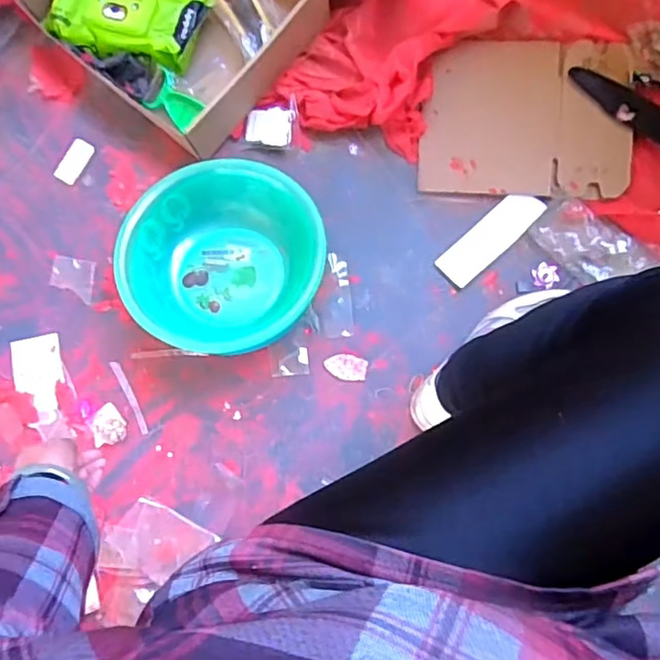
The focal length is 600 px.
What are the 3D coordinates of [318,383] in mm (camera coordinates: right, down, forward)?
(-15, 69, 771)

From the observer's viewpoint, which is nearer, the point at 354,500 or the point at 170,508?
the point at 354,500

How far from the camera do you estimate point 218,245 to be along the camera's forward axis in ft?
2.509

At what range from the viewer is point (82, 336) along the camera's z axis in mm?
800

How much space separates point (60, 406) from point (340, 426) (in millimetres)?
376

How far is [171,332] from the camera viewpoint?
2.257 feet

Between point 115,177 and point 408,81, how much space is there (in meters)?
0.413

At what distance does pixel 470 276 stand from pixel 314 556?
528 mm

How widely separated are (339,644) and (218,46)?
2.734 feet

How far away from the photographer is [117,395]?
78.5cm

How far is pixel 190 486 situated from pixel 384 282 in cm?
37.0

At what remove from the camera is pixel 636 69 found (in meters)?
0.799

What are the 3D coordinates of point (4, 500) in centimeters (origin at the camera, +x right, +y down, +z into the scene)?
(-24.6, 12.9, 43.5)

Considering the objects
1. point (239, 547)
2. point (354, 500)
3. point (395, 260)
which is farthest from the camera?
point (395, 260)

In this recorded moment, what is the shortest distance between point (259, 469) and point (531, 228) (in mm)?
464

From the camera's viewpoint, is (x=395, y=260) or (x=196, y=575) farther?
(x=395, y=260)

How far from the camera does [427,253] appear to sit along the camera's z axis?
2.602 ft

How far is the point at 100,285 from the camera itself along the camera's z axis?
2.654ft

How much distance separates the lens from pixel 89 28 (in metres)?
0.818

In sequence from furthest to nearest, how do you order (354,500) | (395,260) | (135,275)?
1. (395,260)
2. (135,275)
3. (354,500)

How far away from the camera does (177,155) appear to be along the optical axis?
84.0 cm

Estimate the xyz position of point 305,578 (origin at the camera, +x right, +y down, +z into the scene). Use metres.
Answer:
(-0.014, 0.138, 0.323)
